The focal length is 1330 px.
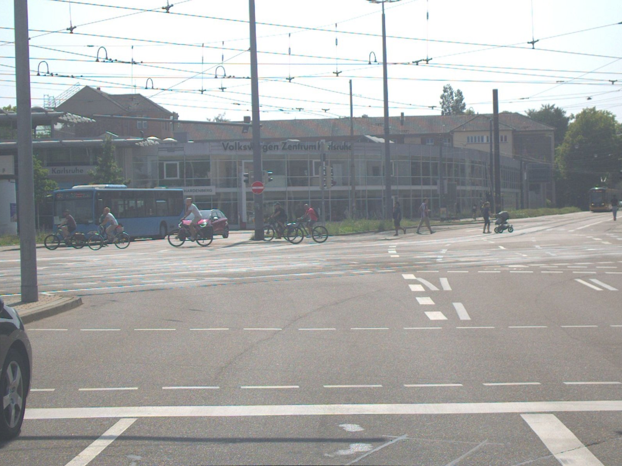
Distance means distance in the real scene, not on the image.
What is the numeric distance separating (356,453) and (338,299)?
13.9 metres

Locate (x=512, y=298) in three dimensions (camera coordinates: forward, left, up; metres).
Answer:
(22.76, -3.43, -1.11)

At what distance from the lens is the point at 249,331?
1690 cm

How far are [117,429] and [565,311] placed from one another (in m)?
11.9

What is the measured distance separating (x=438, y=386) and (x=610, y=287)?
14459mm

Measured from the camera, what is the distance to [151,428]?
930cm

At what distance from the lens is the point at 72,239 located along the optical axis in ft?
200

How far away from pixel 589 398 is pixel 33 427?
4.55 meters

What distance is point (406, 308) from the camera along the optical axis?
68.0 ft

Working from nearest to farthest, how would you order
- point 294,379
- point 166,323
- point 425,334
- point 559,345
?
point 294,379 < point 559,345 < point 425,334 < point 166,323

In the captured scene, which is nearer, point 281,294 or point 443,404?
point 443,404

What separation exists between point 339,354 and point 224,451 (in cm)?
573

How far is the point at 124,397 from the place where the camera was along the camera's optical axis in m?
10.9

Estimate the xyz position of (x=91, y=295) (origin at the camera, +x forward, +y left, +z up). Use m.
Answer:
(23.76, 3.92, -1.11)

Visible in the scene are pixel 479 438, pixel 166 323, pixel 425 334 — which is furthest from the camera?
pixel 166 323

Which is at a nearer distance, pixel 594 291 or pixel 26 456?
pixel 26 456

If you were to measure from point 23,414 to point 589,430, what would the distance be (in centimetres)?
390

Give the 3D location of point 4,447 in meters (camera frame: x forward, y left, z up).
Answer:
(8.61, 1.99, -1.38)

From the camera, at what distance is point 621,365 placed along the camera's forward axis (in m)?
13.3

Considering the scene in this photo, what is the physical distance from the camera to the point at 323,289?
2478cm

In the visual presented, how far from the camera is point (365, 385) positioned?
11.7 metres

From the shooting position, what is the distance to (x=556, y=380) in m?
12.1
